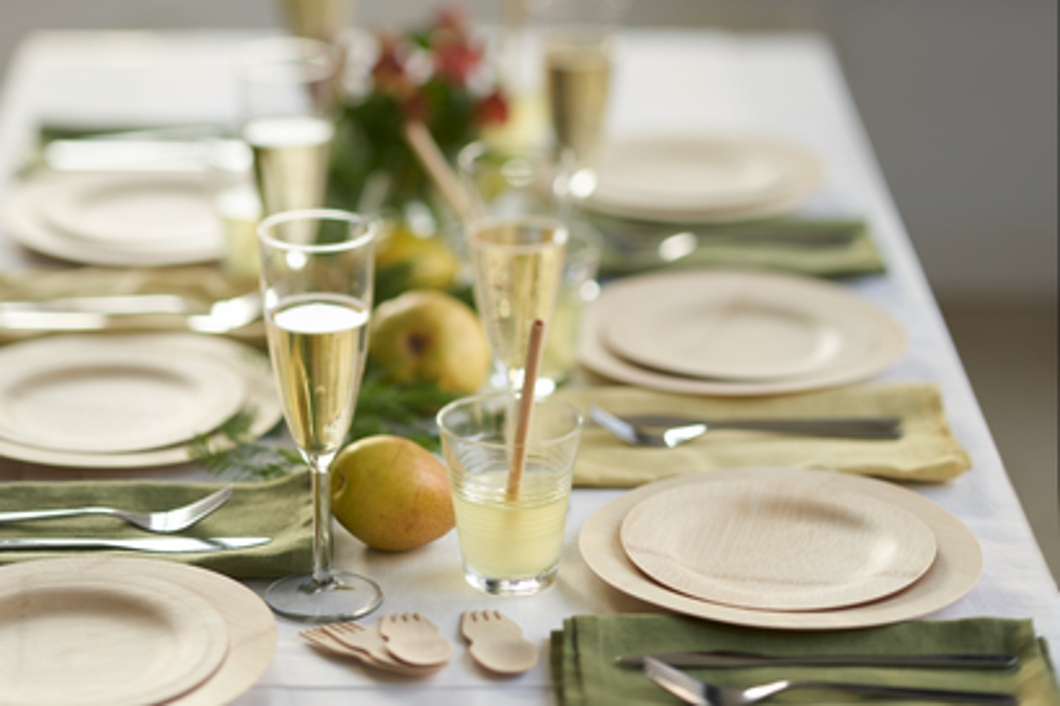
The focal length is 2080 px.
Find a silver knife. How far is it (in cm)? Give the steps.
Location: (818, 663)
Opposite edges: (616, 658), (1014, 663)
Size in the image = sqrt((1014 - 616)^2 + (663 - 658)^2) = 398 px
Physical size ≈ 20.5 cm
Depth = focal length * physical size / size in the image = 2080 * 20.5 / 398 = 107.1 cm
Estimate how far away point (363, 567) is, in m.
1.20
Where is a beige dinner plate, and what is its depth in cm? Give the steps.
Location: (869, 614)
Opposite edges: (580, 546), (978, 562)
Size in the image = sqrt((978 - 580)^2 + (562 - 546)^2) = 398 px
Physical size ≈ 22.1 cm
Depth = focal length * physical size / size in the image = 2080 * 22.1 / 398 = 115.5 cm
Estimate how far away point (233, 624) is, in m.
1.09
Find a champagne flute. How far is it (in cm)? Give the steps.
Location: (316, 376)
Opposite edges: (316, 210), (321, 619)
Size in the image = sqrt((321 - 316)^2 + (619 - 210)^2) = 409 px
Physical size ≈ 22.6 cm
Depth = focal length * physical size / size in the image = 2080 * 22.6 / 409 = 114.9 cm
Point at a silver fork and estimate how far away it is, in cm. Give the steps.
Location: (779, 686)
Opposite edges: (647, 676), (1017, 699)
Size in the image = sqrt((1017 - 647)^2 + (699 - 676)^2) = 371 px
Physical size ≈ 18.6 cm
Depth = focal length * physical size / size in the image = 2080 * 18.6 / 371 = 104.3 cm
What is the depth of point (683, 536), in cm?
119.2
